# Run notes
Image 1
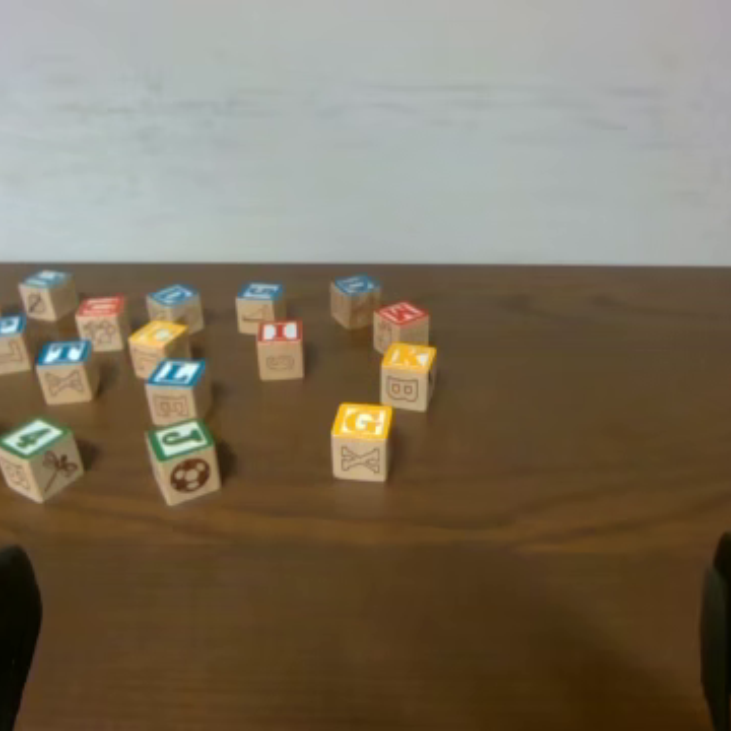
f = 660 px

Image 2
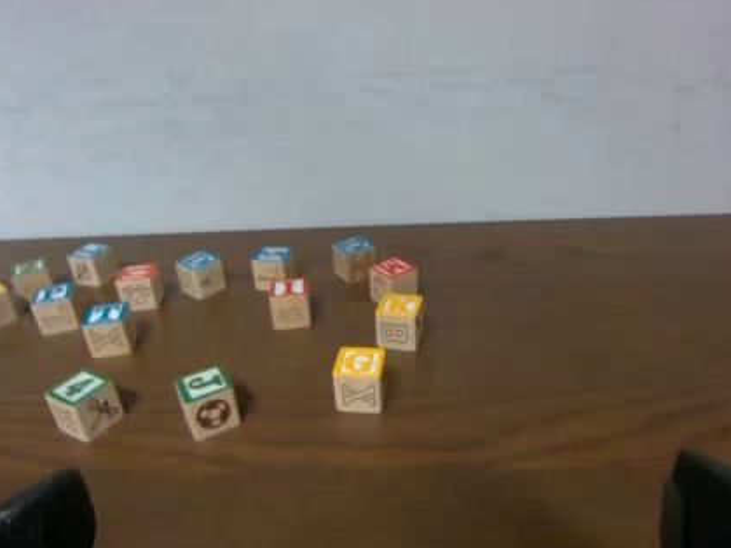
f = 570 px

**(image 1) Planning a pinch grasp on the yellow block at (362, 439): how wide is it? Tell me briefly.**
Probably around 3.1 cm.

